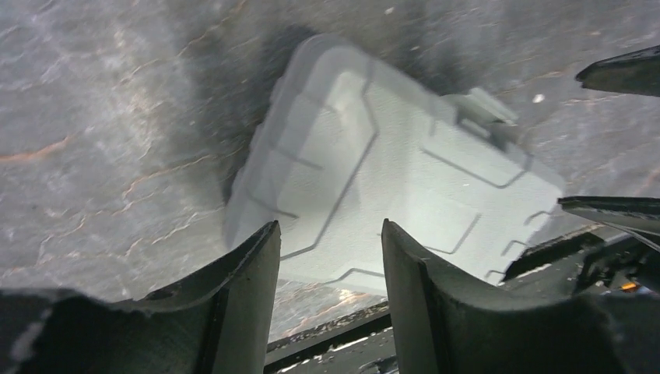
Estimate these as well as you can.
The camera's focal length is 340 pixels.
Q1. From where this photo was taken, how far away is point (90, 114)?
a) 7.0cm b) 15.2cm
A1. b

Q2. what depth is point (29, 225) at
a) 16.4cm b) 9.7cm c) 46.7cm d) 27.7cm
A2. a

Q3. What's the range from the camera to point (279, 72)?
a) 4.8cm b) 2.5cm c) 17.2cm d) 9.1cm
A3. c

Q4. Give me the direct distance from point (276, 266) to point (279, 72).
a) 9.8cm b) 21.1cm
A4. a

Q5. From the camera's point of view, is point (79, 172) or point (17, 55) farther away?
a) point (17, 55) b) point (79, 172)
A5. b

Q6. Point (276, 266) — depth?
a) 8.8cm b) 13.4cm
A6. b

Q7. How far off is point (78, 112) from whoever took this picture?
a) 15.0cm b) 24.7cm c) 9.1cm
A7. a

